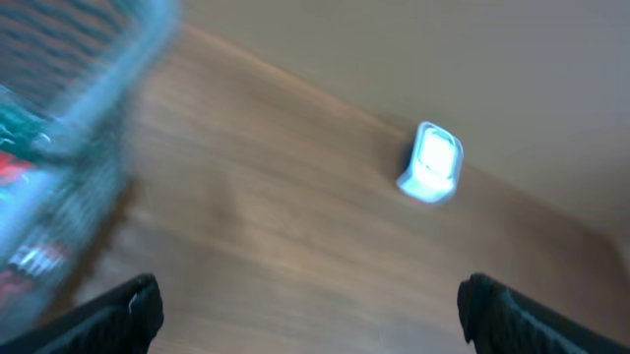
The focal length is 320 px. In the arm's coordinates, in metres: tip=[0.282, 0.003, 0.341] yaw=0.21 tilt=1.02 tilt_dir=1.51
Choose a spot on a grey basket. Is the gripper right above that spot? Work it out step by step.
Grey basket: at (53, 80)
Spot straight below the gripper: (192, 337)
Gap right in the picture ≈ -0.197 m
Gap up in the picture ≈ 0.233 m
Picture right, in the arm's axes = (cos(yaw), sin(yaw)) = (cos(0.21), sin(0.21)) = (0.978, 0.208)
Picture up, in the arm's axes = (-sin(yaw), cos(yaw)) = (-0.208, 0.978)
Move = gap right * picture right + gap up * picture up = -0.197 * (0.978, 0.208) + 0.233 * (-0.208, 0.978) = (-0.241, 0.187) m
Goal = tip + move = (0.282, 0.003) + (-0.241, 0.187) = (0.041, 0.190) m
Length of the move = sqrt((-0.241)^2 + 0.187^2) = 0.305 m
Lined up (within 0.02 m)? 0.305 >= 0.02, so no
